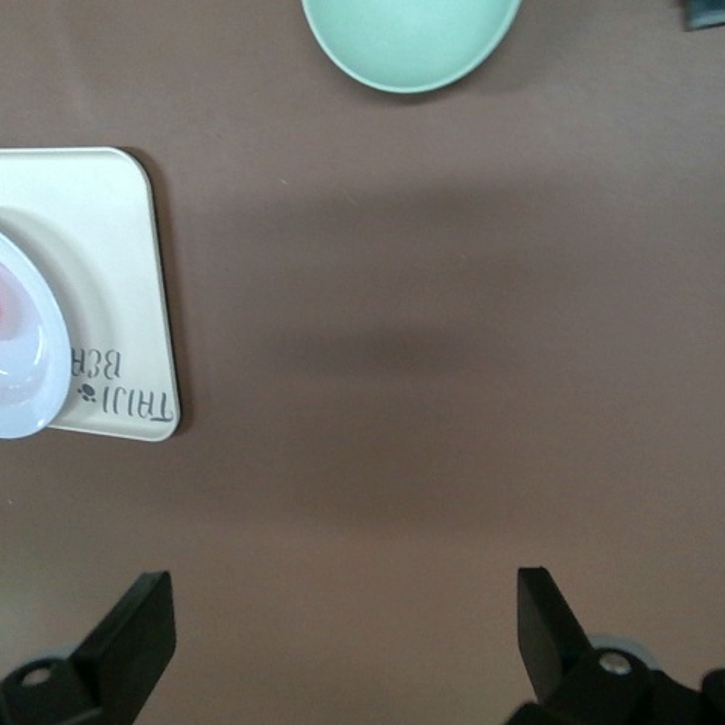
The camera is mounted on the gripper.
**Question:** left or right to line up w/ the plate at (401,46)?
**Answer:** right

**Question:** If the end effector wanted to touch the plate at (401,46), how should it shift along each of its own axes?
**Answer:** right: 0.9 in, up: 9.6 in, forward: 9.9 in

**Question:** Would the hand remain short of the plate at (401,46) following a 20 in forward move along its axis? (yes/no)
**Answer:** no

